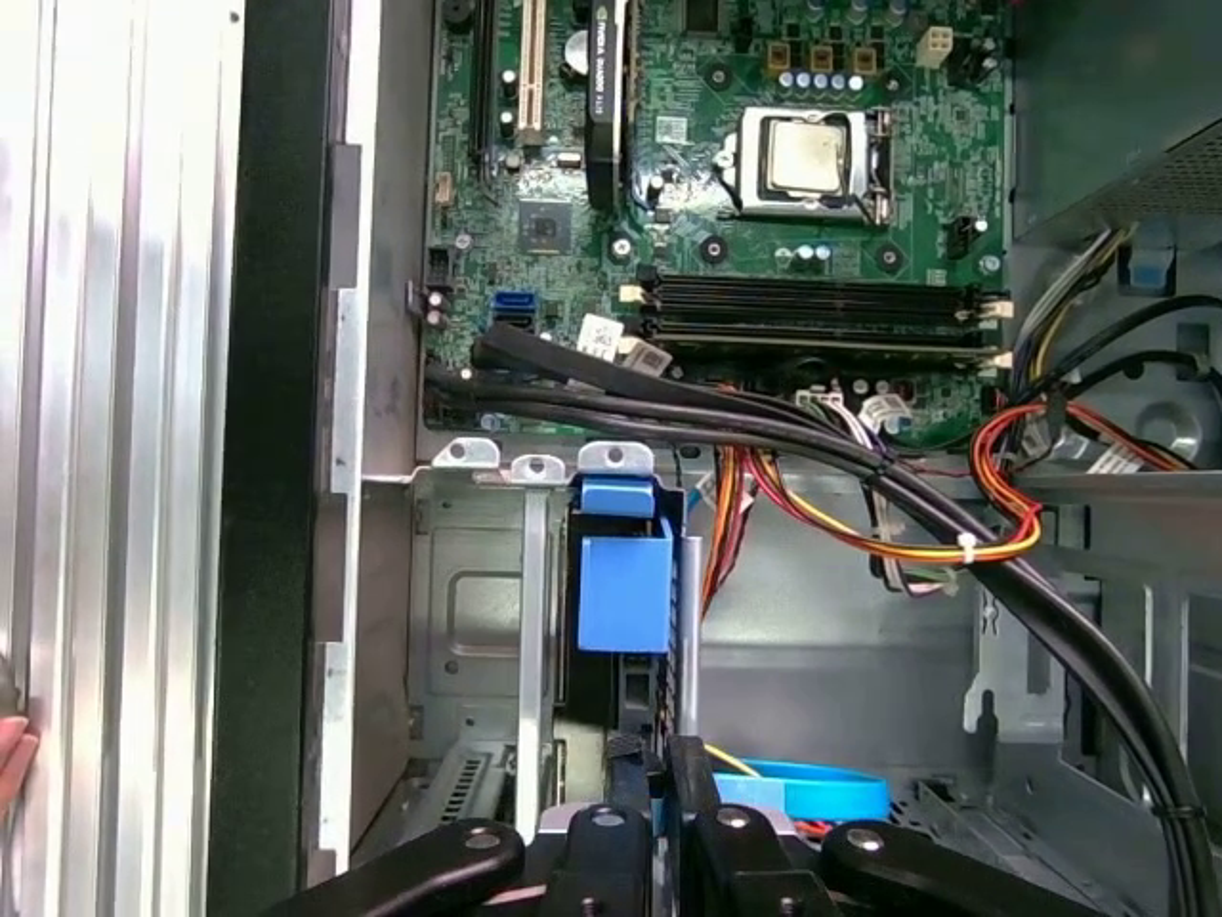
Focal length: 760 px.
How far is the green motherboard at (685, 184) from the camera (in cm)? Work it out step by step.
Real size ≈ 24.5 cm
Opposite edges: (434, 184), (1005, 184)
Size in pixels = 1005 - 434 = 571 px
Distance = focal length · real size / size in pixels = 760 · 24.5 / 571 = 32.6 cm
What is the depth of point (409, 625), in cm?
32.2
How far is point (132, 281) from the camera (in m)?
0.330
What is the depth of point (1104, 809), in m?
0.253
